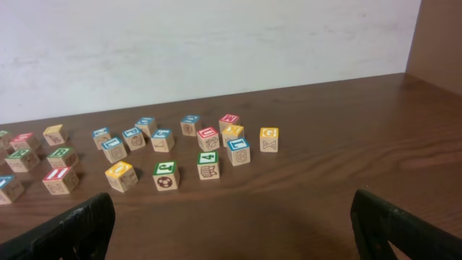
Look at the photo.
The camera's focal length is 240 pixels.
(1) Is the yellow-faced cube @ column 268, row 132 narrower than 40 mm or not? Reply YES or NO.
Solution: YES
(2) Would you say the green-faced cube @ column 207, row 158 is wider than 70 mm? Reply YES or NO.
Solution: NO
